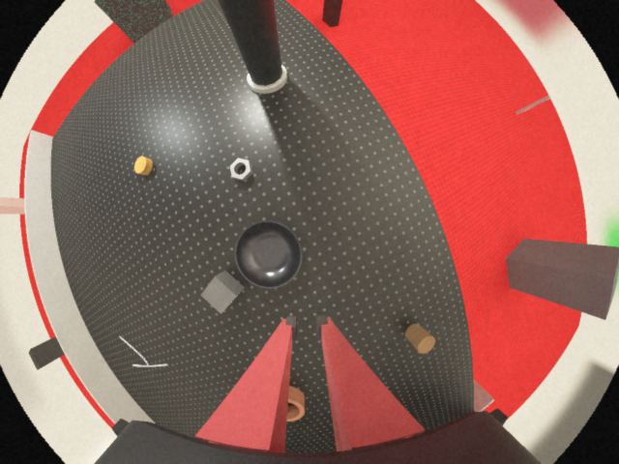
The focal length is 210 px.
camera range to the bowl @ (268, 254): 0.396 meters
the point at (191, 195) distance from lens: 0.393 meters
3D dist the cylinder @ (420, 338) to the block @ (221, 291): 0.406 meters
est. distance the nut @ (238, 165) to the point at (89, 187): 0.549 meters
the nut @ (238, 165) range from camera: 0.385 meters
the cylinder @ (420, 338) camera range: 0.354 meters
